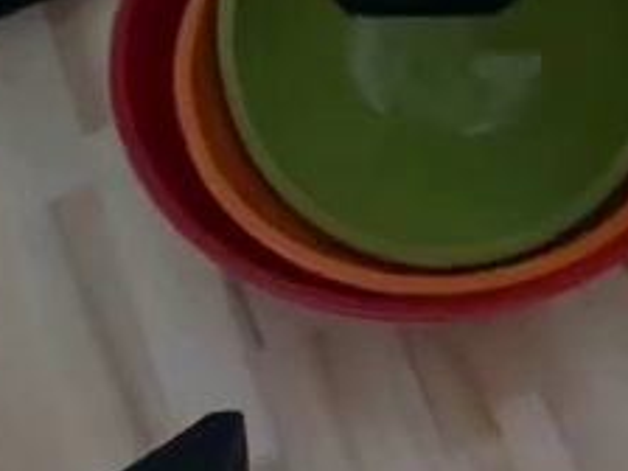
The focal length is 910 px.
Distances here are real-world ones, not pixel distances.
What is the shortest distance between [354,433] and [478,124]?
0.153m

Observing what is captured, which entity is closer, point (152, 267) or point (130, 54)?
point (130, 54)

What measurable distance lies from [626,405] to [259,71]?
22.1 centimetres

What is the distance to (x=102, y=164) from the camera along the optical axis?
0.503 meters

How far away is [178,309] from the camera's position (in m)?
0.458

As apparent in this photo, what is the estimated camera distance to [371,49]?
0.438 meters

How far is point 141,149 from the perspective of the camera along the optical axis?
37.1 cm

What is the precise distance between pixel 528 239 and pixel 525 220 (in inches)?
0.64

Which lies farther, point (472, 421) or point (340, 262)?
point (472, 421)

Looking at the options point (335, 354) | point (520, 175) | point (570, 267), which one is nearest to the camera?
point (570, 267)

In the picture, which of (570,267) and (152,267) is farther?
(152,267)

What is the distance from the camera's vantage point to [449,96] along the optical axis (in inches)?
16.83

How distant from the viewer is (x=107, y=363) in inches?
17.87

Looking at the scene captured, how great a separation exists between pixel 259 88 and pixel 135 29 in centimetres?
5.8

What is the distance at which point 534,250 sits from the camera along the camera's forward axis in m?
0.342

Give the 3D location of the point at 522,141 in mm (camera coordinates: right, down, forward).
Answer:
(93, -41, 402)

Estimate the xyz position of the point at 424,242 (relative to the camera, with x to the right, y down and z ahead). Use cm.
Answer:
(4.4, 0.3, 35.5)

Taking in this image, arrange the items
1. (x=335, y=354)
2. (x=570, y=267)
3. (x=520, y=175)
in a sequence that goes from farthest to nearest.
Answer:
(x=335, y=354) > (x=520, y=175) > (x=570, y=267)

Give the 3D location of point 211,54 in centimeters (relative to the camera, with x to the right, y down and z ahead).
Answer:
(-4.4, -7.9, 40.7)

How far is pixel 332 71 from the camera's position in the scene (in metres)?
0.429

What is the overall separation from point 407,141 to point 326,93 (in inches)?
1.72

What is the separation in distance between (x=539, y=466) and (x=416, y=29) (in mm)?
213

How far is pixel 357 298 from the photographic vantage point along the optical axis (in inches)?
12.99
